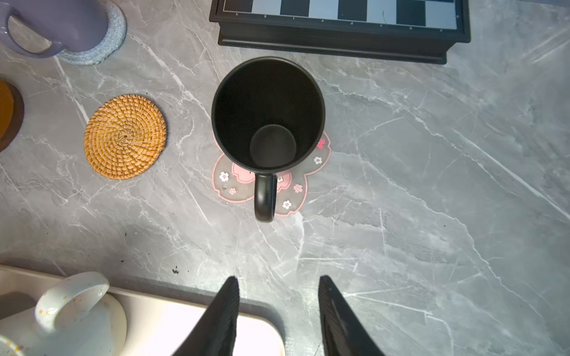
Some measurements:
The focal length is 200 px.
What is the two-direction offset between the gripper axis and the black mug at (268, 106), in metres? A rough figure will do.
Left by 0.01 metres, then up by 0.05 metres

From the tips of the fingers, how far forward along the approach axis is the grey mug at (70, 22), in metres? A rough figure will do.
0.24 metres

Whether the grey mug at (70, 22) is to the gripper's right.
No

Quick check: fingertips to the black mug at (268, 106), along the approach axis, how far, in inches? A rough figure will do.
6 inches

